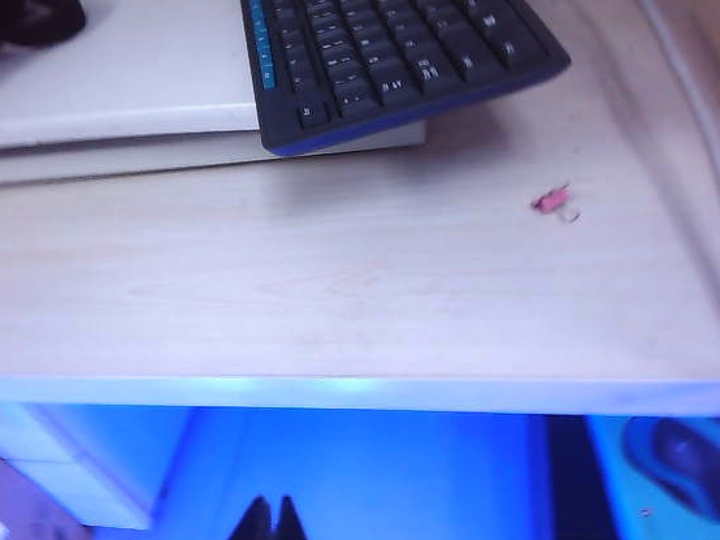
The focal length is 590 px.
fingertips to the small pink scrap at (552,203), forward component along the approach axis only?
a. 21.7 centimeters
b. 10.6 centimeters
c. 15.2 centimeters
a. 21.7 centimeters
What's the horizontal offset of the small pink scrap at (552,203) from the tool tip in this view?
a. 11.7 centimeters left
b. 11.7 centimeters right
b. 11.7 centimeters right
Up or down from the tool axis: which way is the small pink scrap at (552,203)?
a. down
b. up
a. down
